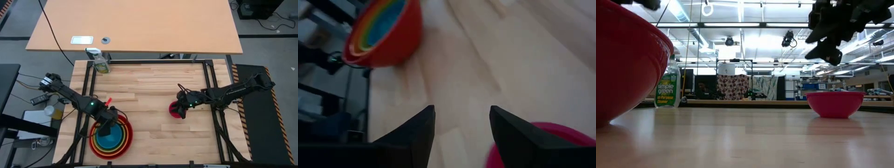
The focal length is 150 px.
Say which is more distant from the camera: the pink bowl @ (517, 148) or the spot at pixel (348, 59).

The spot at pixel (348, 59)

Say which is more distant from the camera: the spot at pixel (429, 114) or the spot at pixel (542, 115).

The spot at pixel (542, 115)

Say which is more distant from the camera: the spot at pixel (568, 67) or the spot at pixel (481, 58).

The spot at pixel (481, 58)

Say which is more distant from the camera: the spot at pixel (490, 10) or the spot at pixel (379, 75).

The spot at pixel (379, 75)

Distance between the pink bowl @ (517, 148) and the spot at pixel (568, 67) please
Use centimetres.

20.2 cm

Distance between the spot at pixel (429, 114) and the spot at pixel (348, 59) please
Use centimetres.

36.5 cm

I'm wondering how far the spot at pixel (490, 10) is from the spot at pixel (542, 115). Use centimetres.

25.0 cm

